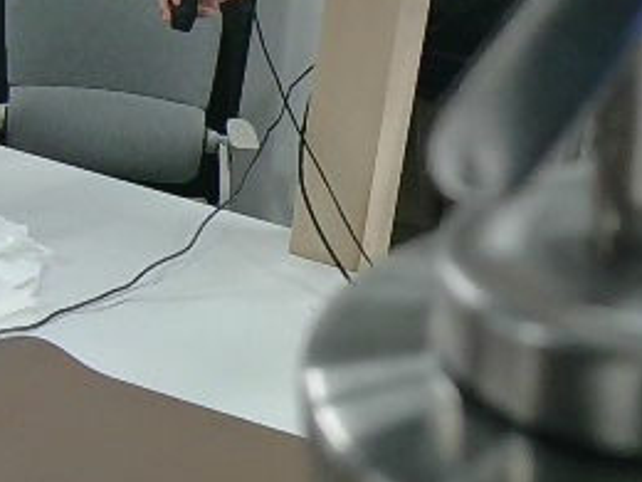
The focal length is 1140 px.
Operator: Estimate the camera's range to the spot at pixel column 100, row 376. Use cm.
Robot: roughly 79.1 cm
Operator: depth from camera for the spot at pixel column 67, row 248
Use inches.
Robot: roughly 52.4 in
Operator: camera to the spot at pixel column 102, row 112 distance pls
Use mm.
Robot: roughly 2575 mm
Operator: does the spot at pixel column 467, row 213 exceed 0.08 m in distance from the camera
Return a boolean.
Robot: true
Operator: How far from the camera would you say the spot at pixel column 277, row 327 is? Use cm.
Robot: roughly 119.4 cm
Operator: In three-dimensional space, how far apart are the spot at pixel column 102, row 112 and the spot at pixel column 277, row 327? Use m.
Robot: roughly 1.488 m
